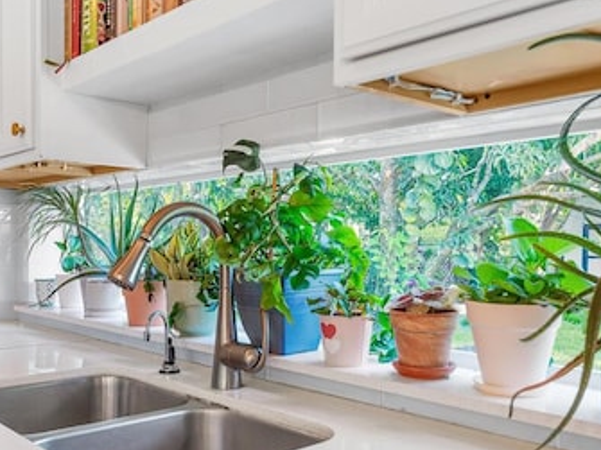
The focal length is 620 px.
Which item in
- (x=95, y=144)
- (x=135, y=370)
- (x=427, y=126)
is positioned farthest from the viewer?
(x=95, y=144)

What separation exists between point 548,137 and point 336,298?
1.65 ft

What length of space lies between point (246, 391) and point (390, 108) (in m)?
0.66

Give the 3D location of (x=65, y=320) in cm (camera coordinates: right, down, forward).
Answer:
(-80, 32, 205)

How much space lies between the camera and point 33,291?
8.03ft

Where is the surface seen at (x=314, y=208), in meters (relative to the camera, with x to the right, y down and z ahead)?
(0.03, -0.03, 1.30)

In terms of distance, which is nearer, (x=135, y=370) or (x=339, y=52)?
(x=339, y=52)

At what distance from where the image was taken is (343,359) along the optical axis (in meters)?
1.27

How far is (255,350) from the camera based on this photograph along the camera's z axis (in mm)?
1244

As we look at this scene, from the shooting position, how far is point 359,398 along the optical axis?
1.27m

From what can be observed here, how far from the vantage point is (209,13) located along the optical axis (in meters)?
1.22

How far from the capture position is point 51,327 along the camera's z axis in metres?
2.22

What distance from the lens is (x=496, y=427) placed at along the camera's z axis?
107 centimetres

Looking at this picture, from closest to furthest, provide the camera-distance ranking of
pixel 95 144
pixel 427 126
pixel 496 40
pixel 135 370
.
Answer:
pixel 496 40 → pixel 427 126 → pixel 135 370 → pixel 95 144

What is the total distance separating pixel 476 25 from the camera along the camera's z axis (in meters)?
0.81

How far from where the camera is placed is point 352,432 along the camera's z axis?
41.7 inches

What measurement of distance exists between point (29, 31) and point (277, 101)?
2.59 feet

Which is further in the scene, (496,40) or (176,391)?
(176,391)

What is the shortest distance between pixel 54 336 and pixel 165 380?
2.75 feet

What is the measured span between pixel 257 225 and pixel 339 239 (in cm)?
18

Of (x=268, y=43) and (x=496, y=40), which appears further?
(x=268, y=43)

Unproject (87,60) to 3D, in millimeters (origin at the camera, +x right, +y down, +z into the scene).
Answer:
(-559, -431, 1583)

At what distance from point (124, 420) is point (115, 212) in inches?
47.5
